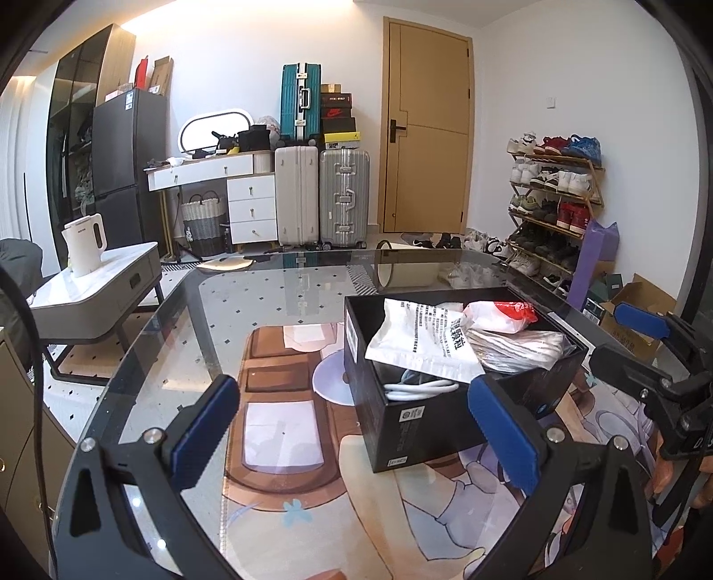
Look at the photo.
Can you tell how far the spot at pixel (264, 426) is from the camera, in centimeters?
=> ~18.8 centimeters
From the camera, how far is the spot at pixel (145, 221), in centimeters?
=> ~158.6 centimeters
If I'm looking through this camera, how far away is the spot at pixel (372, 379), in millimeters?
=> ~149 millimeters
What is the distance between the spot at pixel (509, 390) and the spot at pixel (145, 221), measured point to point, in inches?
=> ~91.5 inches
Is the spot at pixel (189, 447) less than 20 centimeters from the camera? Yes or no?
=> yes
